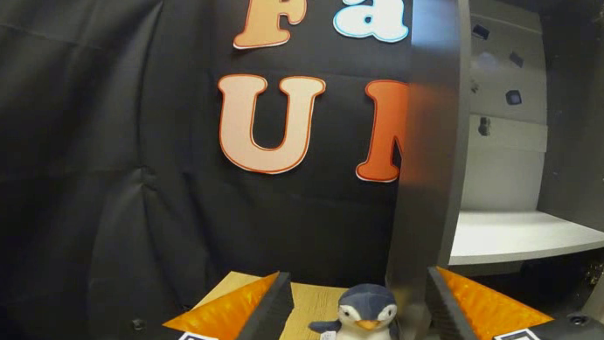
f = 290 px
The real-world distance between the white shelf near x=522, y=237 and the point at x=150, y=54 is approximately 110 centimeters.
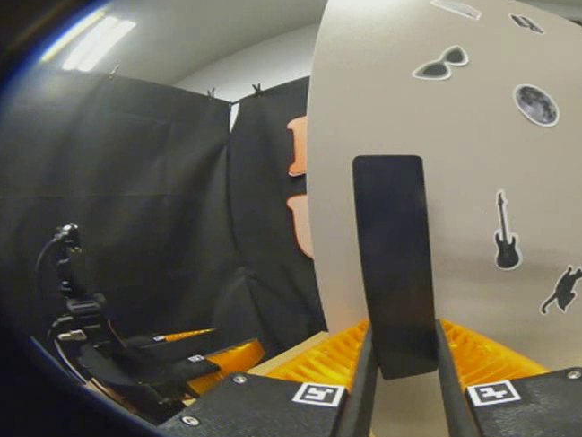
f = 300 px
The real-world distance between the black handle near x=392, y=260 and the point at x=199, y=62 is approximately 263 centimeters.
